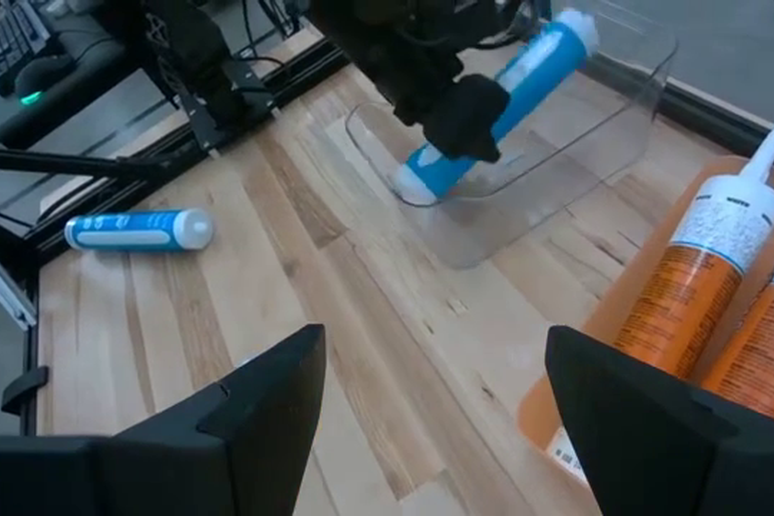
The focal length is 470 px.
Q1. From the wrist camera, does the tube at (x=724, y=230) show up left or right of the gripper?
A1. From what I can see, right.

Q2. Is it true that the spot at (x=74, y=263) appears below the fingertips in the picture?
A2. No.

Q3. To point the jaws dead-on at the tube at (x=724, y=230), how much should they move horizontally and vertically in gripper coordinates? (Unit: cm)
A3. It's 19.4 cm to the right and 2.7 cm down in the gripper's frame.

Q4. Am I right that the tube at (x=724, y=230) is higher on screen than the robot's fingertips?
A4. Yes.

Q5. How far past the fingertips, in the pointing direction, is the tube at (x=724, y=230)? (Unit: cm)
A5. That'd be 17.9 cm.

